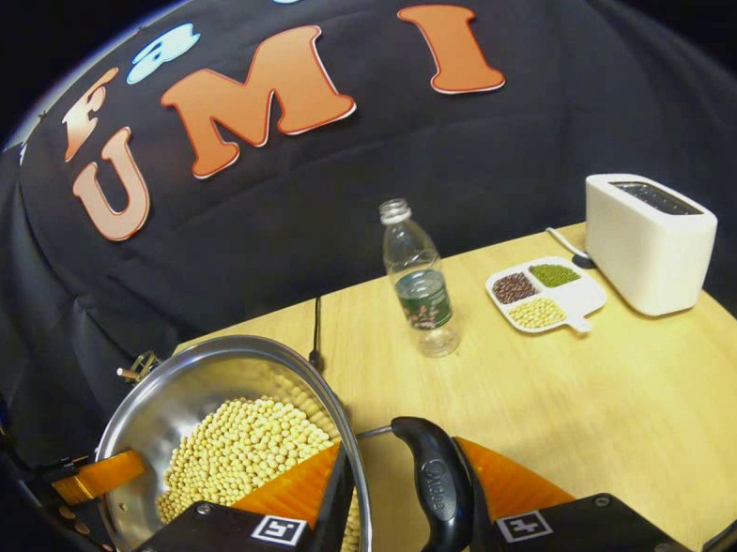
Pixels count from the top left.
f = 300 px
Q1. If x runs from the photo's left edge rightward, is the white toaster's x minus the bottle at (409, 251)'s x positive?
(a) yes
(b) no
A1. a

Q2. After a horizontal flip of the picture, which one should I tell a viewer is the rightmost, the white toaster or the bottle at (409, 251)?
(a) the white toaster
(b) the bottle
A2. b

